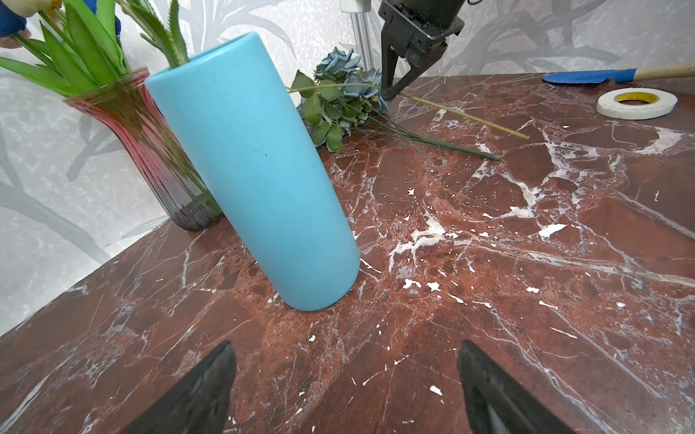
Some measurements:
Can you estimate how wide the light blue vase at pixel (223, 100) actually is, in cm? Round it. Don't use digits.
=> eight centimetres
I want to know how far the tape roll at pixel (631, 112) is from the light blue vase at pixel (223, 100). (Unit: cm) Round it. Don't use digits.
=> forty-nine centimetres
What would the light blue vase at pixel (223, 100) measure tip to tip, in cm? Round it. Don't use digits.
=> twenty-one centimetres
